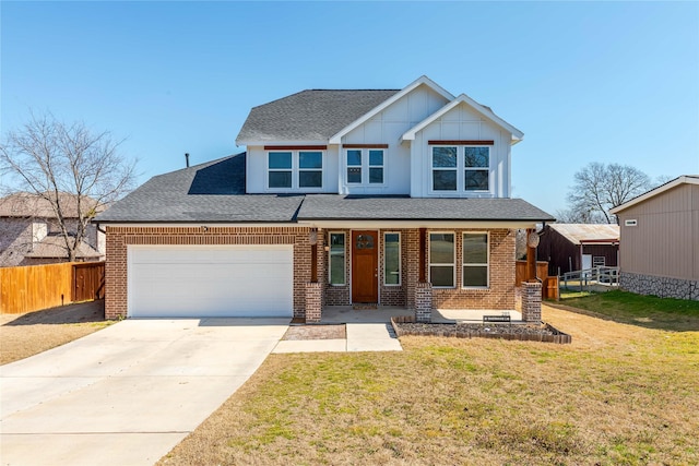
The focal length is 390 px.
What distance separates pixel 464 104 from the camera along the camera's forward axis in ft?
43.0

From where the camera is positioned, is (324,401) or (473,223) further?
(473,223)

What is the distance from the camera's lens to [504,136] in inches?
523

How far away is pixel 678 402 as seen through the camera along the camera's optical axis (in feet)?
19.2

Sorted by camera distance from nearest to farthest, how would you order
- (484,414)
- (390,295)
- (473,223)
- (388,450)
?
(388,450) < (484,414) < (473,223) < (390,295)

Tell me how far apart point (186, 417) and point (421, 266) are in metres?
7.70

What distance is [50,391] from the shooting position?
6.74 metres

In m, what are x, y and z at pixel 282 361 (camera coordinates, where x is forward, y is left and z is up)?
(8.10, 1.39, -2.67)

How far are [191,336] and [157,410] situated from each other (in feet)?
15.6

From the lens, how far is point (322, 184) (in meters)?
14.3

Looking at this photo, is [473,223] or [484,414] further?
[473,223]

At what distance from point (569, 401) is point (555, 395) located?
0.23 meters

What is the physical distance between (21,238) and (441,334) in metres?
30.1

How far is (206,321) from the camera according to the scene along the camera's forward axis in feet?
39.4

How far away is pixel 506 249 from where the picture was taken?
1297 cm

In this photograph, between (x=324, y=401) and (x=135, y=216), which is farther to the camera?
(x=135, y=216)

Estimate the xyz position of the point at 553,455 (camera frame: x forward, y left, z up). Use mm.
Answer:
(4379, -2277, -2491)

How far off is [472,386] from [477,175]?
28.2 feet

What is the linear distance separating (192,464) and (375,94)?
16.1m

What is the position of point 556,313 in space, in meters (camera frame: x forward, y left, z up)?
(13.83, -7.31, -2.85)

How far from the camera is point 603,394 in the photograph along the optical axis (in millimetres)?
6152

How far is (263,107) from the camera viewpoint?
16328 mm

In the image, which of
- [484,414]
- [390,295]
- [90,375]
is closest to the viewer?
[484,414]
